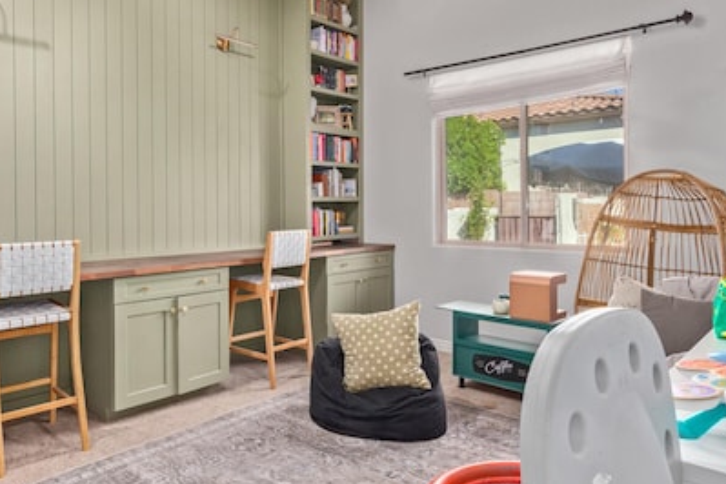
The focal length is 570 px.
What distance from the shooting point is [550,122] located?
402 centimetres

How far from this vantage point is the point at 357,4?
4815mm

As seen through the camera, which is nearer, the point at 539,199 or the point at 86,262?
the point at 86,262

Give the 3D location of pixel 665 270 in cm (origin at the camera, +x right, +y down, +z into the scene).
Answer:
(166, 15, 347)

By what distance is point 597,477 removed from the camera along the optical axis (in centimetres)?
76

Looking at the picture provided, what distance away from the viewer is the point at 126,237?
3428 millimetres

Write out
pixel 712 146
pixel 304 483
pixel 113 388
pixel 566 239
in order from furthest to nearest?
pixel 566 239 > pixel 712 146 > pixel 113 388 > pixel 304 483

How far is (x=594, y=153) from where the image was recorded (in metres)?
3.88

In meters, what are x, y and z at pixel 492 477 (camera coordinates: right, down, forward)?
(0.24, 0.46, 1.19)

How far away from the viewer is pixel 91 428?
2838 mm

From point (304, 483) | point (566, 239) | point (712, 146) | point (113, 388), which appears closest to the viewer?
point (304, 483)

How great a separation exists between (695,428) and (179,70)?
3.48 metres

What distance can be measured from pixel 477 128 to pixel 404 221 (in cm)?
91

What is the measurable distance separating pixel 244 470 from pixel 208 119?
7.96 ft

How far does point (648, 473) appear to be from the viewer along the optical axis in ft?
2.72

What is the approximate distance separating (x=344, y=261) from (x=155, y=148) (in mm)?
1617

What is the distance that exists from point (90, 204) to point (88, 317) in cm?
68

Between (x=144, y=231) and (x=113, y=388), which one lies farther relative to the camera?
(x=144, y=231)

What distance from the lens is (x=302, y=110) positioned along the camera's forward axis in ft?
14.1

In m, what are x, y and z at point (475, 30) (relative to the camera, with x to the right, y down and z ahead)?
(0.79, -1.54, 4.21)

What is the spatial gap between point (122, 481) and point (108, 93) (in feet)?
7.25

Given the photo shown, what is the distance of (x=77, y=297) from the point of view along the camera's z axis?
255 cm

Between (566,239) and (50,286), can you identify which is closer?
(50,286)
